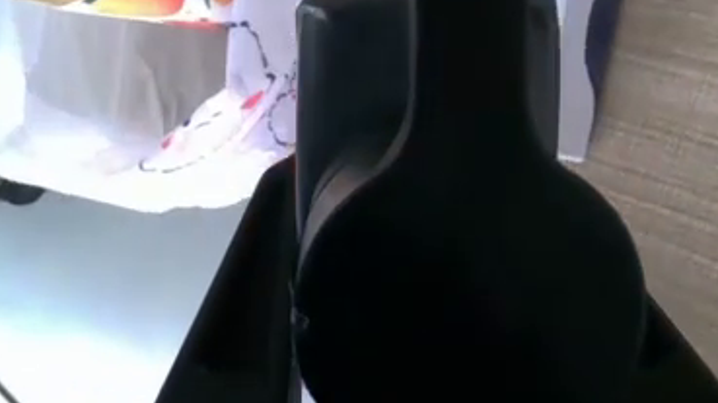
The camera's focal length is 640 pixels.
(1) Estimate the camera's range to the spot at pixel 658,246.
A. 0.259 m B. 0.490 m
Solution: A
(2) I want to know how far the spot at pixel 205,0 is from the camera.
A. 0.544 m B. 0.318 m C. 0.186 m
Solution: B
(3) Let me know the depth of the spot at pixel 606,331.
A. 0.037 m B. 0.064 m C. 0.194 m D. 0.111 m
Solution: B
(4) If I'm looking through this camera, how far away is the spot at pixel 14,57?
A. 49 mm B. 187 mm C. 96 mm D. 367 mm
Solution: D
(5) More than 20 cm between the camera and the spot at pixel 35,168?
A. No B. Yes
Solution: B
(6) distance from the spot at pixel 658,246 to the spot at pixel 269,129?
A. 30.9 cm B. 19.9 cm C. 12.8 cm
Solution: B
